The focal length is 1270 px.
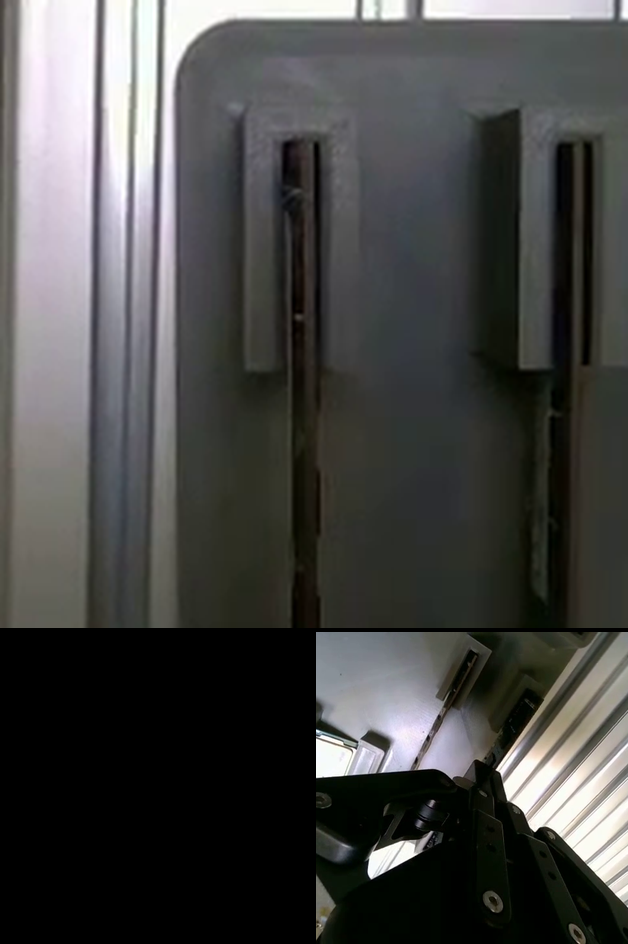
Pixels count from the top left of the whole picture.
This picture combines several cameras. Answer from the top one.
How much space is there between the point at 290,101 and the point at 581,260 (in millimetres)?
47

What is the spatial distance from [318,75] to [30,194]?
0.152ft

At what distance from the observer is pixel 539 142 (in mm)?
172

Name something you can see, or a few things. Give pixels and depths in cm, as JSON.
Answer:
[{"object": "ram", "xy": [299, 392], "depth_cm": 17.9}]

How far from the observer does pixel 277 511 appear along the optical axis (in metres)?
0.182

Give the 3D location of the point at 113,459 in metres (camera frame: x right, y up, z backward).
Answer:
(-0.031, -0.022, -0.192)

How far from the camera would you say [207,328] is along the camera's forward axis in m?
0.187

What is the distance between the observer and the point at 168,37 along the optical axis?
18.9 cm

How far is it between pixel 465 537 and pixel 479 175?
0.177 feet

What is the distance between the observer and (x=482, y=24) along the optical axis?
18.9 cm

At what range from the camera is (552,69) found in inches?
7.46

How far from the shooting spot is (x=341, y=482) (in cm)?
18.8

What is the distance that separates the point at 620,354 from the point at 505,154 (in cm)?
3.2

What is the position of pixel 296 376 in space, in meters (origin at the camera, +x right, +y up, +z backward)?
(-0.003, -0.009, -0.179)

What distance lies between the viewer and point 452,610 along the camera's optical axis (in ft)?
0.631
